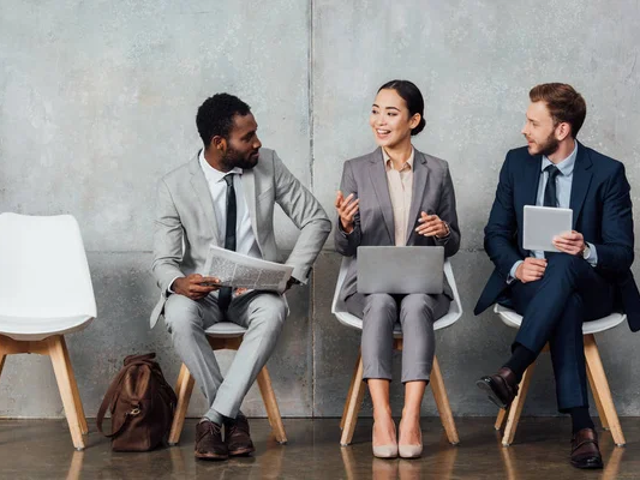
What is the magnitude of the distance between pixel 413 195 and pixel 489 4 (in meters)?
1.21

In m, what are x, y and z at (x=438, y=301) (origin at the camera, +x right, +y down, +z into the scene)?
(0.49, 0.26, 4.41)

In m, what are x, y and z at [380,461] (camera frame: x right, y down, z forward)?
(0.23, 0.84, 4.05)

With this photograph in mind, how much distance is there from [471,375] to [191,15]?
223cm

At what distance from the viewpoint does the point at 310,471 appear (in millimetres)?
3889

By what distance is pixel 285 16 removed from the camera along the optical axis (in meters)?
5.17

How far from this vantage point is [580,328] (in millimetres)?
4174

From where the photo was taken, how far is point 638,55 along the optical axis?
17.0ft

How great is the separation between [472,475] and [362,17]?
2.38 meters

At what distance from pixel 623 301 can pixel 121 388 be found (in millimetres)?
2110

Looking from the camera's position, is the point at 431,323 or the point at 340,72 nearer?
the point at 431,323

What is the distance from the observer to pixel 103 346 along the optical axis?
522 centimetres

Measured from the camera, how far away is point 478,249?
5.23 m

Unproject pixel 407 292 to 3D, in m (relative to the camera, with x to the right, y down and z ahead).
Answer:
(0.36, 0.21, 4.31)

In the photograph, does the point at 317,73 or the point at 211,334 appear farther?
the point at 317,73

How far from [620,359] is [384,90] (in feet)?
5.91

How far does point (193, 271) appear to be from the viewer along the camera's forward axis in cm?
456

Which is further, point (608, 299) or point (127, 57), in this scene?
point (127, 57)

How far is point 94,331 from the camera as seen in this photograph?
5.22 metres

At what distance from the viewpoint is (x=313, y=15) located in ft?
16.9

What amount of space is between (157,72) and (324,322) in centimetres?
147
